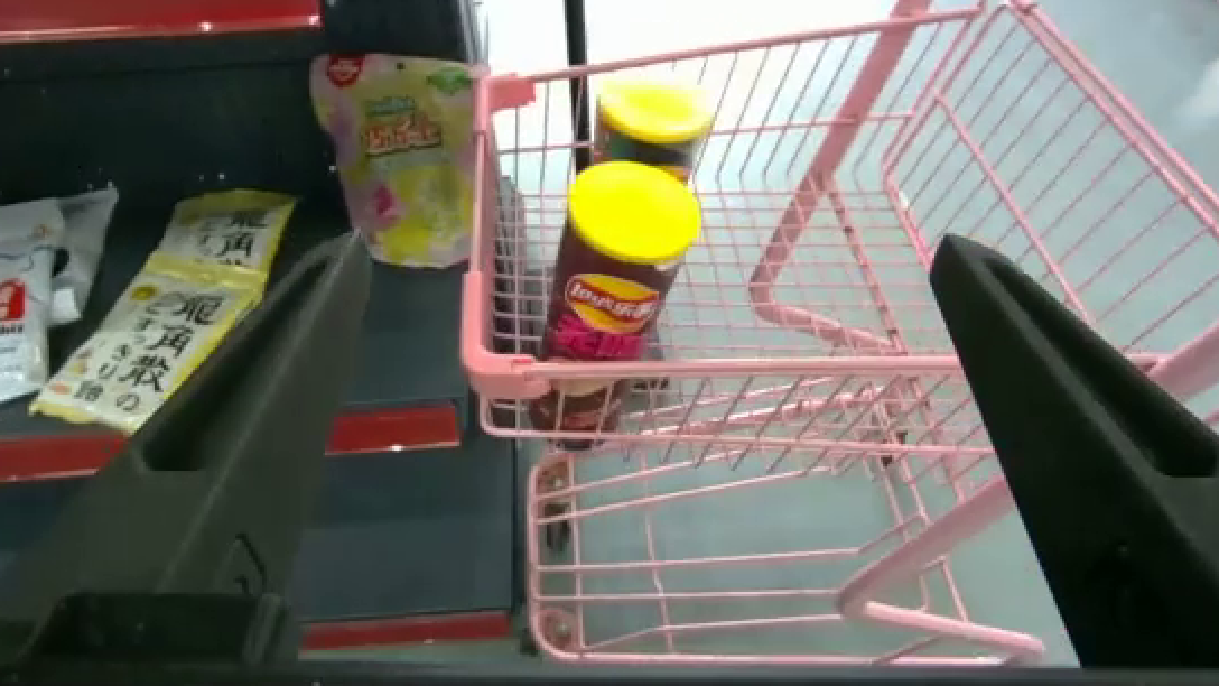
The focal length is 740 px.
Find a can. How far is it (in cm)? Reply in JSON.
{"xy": [655, 115], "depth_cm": 43.1}
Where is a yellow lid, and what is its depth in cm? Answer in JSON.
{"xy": [635, 216], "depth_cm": 36.7}
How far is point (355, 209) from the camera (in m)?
0.74
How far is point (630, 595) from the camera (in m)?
1.01
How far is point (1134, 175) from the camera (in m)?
1.62
